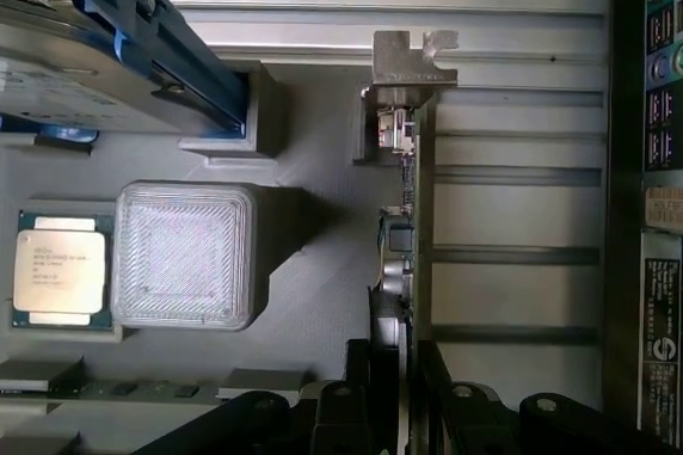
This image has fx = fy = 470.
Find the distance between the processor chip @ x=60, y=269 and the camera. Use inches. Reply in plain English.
From the viewpoint of this photo, the processor chip @ x=60, y=269 is 8.5 in away.
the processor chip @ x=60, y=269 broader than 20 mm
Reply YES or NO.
YES
